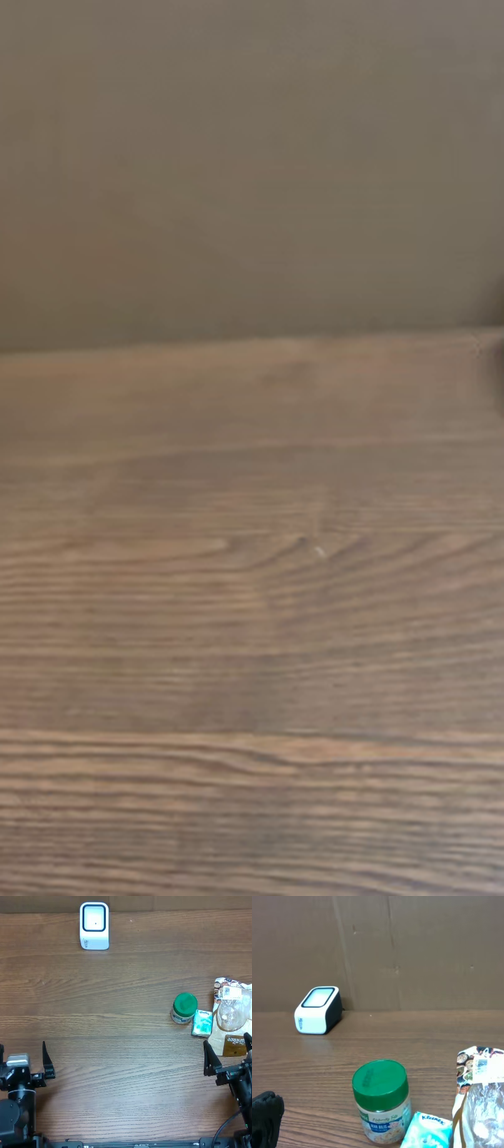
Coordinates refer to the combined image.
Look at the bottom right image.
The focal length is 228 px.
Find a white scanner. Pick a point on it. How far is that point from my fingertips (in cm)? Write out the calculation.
Where the fingertips would meet: at (398, 1104), depth ≈ 9.5 cm
White scanner: at (317, 1011), depth ≈ 55.3 cm
Forward = object depth − fingertip depth = 55.3 − 9.5 = 45.8 cm
Right of the fingertips ≈ -19.7 cm
Down from the fingertips ≈ -5.9 cm
Distance = √(forward² + right² + down²) = √(45.8² + (-19.7)² + (-5.9)²) = 50.2 cm
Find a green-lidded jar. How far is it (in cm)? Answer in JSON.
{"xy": [380, 1100], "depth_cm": 24.6}
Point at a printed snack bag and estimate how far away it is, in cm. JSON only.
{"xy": [485, 1066], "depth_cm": 27.3}
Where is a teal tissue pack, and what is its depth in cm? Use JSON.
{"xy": [426, 1132], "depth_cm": 25.8}
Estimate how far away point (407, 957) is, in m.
0.588
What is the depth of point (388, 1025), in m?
0.582
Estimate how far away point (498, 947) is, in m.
0.527
